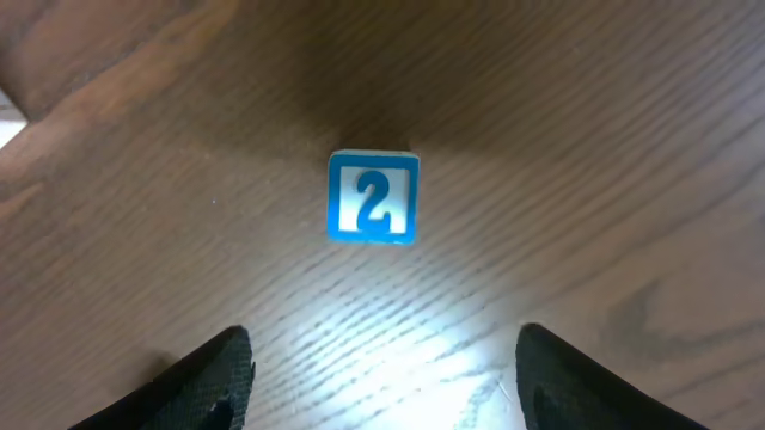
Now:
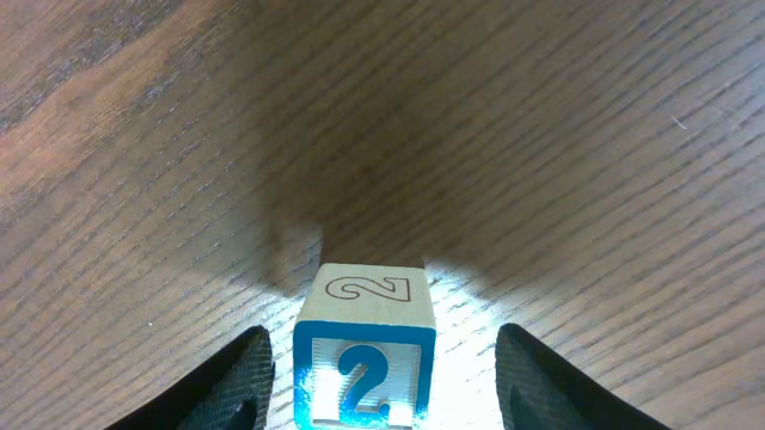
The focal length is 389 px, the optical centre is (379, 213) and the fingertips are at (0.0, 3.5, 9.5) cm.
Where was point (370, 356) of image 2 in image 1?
[378, 178]
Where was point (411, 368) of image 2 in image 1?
[404, 187]
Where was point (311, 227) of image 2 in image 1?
[332, 124]
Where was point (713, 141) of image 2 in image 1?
[597, 60]
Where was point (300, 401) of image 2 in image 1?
[332, 216]
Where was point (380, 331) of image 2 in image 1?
[384, 160]
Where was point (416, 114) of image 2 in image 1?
[402, 45]
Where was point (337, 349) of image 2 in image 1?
[357, 174]
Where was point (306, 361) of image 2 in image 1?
[337, 184]
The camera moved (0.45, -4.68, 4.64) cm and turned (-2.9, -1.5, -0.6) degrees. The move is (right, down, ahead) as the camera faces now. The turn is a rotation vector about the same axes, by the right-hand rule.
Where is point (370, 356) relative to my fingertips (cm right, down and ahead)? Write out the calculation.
In image 1: (378, 178)
Lens distortion: small
Without the rotation = (378, 178) rotated by (2.9, 1.5, 0.6) degrees = (389, 158)
Disparity in y = 158 - 356 = -198 px
Pixels from centre = 158 - 213 = -55 px
Depth = (focal length * move down - pixels from centre * move ahead) / disparity = (389 * (-4.68) - (-55) * 4.64) / (-198) = (-1820.52 - (-255.2)) / (-198) = -1565.32 / (-198) = 7.9 cm
Right of the camera = (x - centre x) * depth / focal length = (370 - 379) * 7.9 / 389 = -0.2 cm
Down from the camera = (y - centre y) * depth / focal length = (356 - 213) * 7.9 / 389 = 2.9 cm
From the fingertips = (right, down, depth) - fingertips = (-0.2, 2.9, 7.9) - (0.0, 3.5, 9.5) = (-0.2, -0.6, -1.6) cm
Between the fingers? maybe
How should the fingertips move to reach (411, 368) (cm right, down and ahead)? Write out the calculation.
In image 1: (404, 187)
Lens distortion: small
Without the rotation = (404, 187) rotated by (2.9, 1.5, 0.6) degrees = (415, 167)
Disparity in y = 167 - 368 = -201 px
Pixels from centre = 167 - 213 = -46 px
Depth = (focal length * move down - pixels from centre * move ahead) / disparity = (389 * (-4.68) - (-46) * 4.64) / (-201) = (-1820.52 - (-213.44)) / (-201) = -1607.08 / (-201) = 8.0 cm
Right of the camera = (x - centre x) * depth / focal length = (411 - 379) * 8.0 / 389 = 0.7 cm
Down from the camera = (y - centre y) * depth / focal length = (368 - 213) * 8.0 / 389 = 3.2 cm
From the fingertips = (right, down, depth) - fingertips = (0.7, 3.2, 8.0) - (0.0, 3.5, 9.5) = (0.7, -0.3, -1.5) cm
Between the fingers? yes
